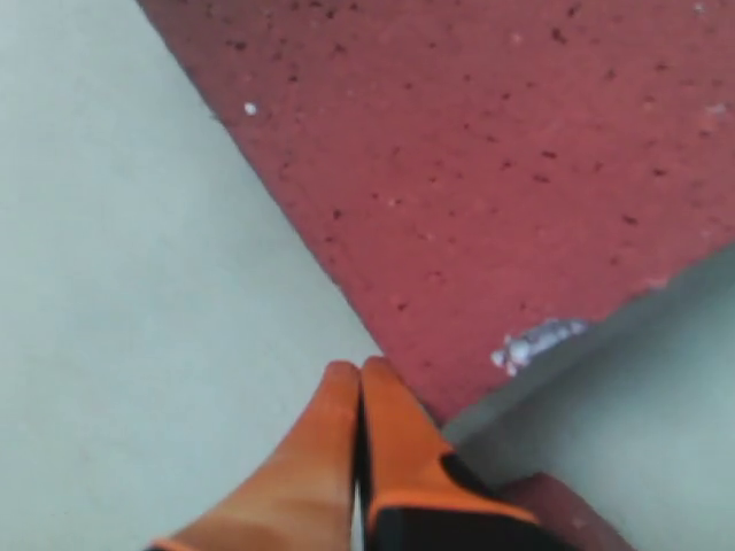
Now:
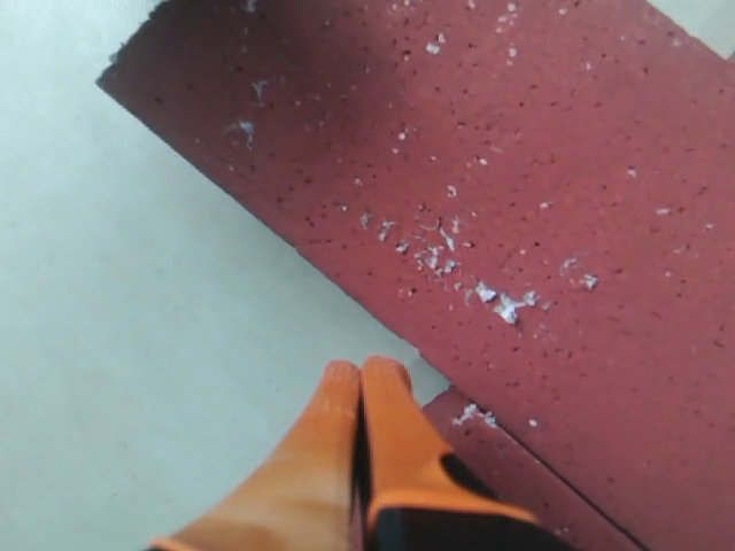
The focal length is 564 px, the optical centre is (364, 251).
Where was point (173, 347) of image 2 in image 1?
[164, 345]
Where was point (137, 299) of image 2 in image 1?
[123, 273]
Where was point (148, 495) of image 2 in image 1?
[110, 527]
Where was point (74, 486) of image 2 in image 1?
[21, 495]
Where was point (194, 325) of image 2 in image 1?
[194, 321]
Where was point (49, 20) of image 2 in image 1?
out of view
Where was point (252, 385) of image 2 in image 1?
[260, 415]
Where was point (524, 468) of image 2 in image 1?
out of view
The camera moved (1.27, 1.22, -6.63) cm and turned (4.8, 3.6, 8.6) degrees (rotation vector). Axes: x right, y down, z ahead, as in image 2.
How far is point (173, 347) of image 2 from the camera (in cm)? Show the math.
Same point in image 1: (164, 345)
Lens distortion: small
Without the rotation = (164, 345) rotated by (-4.8, -3.6, -8.6) degrees = (140, 430)
Parallax in y = 430 − 347 = 83 px
Pixels from centre = 430 − 251 = 179 px
Depth = (focal length × move down − pixels from centre × move ahead) ÷ parallax = (564 × 1.22 − 179 × (-6.63)) ÷ 83 = (688.08 − (-1186.77)) ÷ 83 = 1874.85 ÷ 83 = 22.6 cm
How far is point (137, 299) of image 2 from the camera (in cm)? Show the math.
Same point in image 1: (123, 273)
Lens distortion: small
Without the rotation = (123, 273) rotated by (-4.8, -3.6, -8.6) degrees = (87, 362)
Parallax in y = 362 − 299 = 63 px
Pixels from centre = 362 − 251 = 111 px
Depth = (focal length × move down − pixels from centre × move ahead) ÷ parallax = (564 × 1.22 − 111 × (-6.63)) ÷ 63 = (688.08 − (-735.93)) ÷ 63 = 1424.01 ÷ 63 = 22.6 cm
